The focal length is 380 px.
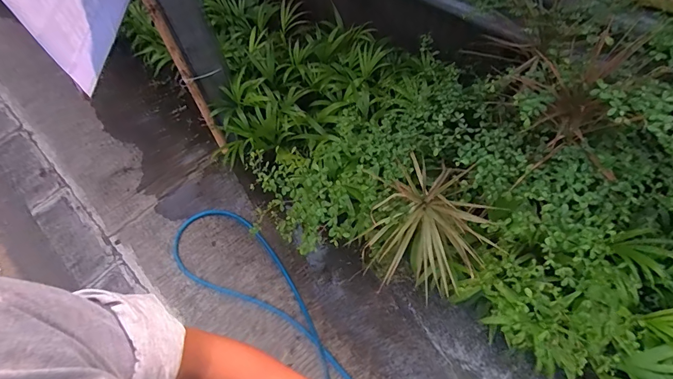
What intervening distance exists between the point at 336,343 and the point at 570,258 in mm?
867

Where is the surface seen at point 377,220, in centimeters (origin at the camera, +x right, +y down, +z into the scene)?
(11.1, 8.3, 103.9)

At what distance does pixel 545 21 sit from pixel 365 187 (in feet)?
2.263

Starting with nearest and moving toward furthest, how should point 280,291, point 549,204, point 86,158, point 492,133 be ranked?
point 549,204, point 492,133, point 280,291, point 86,158

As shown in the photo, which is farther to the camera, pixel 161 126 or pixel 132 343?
pixel 161 126

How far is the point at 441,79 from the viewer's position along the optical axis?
1.227m

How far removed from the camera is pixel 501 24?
43.50 inches

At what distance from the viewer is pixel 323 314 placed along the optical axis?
1.479 metres

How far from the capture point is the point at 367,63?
62.58 inches

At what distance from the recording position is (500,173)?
1044 millimetres

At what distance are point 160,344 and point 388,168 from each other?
86.1cm

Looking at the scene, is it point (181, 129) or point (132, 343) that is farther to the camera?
point (181, 129)

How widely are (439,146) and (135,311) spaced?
986 millimetres

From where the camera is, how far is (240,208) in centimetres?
169.6

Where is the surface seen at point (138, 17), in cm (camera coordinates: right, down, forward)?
(-100.0, -86.7, 193.4)

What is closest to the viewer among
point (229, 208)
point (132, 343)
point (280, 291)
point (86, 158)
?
point (132, 343)

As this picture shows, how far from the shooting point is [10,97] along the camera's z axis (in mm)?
2107

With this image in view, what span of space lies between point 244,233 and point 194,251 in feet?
0.736

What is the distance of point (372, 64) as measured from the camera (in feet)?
5.190

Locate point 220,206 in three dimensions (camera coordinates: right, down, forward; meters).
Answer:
(-0.519, 0.075, 1.712)

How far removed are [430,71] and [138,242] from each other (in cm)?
139.1

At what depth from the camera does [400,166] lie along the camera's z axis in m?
1.116

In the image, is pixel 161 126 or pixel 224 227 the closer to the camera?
pixel 224 227
